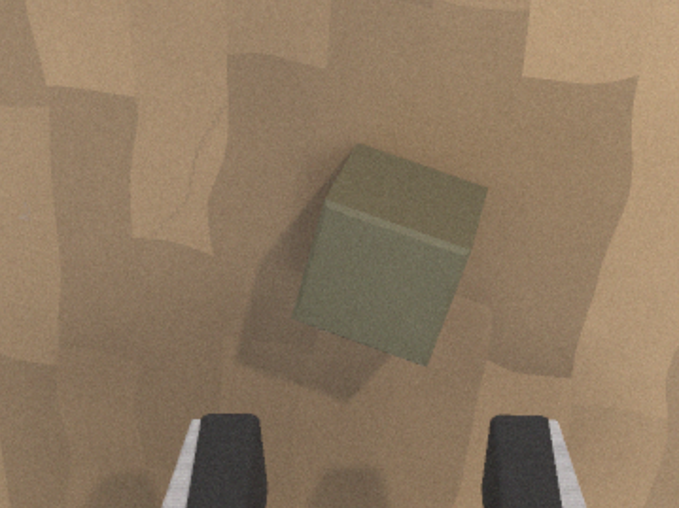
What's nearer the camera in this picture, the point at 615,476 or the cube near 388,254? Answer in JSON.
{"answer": "cube near 388,254"}
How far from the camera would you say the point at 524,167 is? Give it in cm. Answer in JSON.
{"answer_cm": 14.9}
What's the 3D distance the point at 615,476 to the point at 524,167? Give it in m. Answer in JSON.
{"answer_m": 0.062}
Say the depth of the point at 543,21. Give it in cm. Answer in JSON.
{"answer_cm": 13.7}
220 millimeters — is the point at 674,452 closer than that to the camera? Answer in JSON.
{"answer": true}
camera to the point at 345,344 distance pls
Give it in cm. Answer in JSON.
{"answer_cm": 17.4}
